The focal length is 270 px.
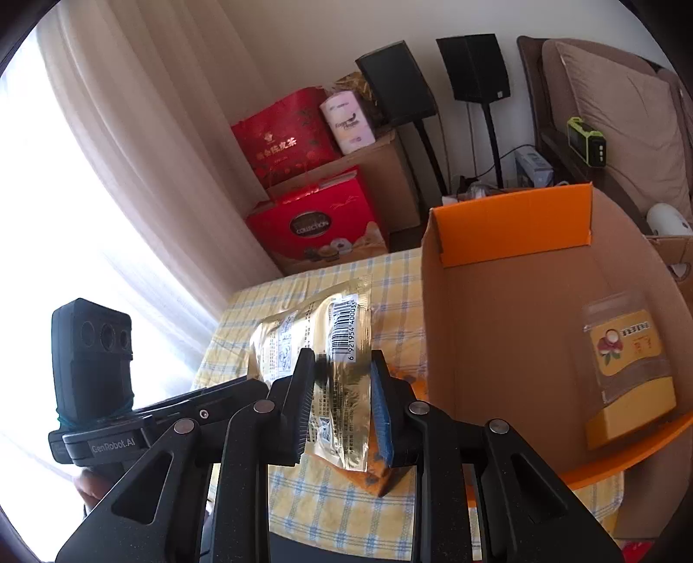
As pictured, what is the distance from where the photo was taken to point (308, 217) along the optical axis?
65.4 cm

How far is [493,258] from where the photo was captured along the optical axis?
0.32 meters

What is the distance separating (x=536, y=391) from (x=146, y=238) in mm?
608

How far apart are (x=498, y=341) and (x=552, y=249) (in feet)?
0.55

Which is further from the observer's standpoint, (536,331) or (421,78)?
(421,78)

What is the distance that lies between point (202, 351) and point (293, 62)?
1.00m

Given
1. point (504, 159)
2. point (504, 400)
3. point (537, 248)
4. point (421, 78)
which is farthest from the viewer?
point (504, 159)

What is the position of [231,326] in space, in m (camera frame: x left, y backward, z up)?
(0.207, -0.479, -0.075)

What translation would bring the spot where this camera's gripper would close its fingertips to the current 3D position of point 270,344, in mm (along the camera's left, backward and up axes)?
(43, -27, 2)

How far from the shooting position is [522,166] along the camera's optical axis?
2.336 ft

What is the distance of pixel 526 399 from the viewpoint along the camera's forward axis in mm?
192

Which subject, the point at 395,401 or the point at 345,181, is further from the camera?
the point at 345,181

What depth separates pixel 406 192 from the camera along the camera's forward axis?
663mm

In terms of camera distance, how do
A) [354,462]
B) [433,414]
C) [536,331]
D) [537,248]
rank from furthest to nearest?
1. [537,248]
2. [536,331]
3. [354,462]
4. [433,414]

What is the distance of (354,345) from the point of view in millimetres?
111

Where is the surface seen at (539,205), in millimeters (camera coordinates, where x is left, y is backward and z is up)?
(-246, -249, 101)

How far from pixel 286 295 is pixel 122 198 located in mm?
366

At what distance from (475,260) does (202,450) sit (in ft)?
1.18

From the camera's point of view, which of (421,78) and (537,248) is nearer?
(537,248)

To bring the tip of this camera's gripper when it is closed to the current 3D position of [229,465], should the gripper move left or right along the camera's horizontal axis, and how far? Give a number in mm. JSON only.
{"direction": "left", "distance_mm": 28}

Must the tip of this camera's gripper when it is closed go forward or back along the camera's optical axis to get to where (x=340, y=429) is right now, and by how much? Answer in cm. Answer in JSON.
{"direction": "back", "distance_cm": 2.5}

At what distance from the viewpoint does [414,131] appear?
77.9 cm

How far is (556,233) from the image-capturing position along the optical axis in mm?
263

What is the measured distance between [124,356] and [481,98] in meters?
0.91

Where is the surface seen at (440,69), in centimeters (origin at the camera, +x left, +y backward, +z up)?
(-33.6, -61.8, 72.7)

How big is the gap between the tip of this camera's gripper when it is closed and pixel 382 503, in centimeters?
17.5

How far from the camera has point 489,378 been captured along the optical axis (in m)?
0.23
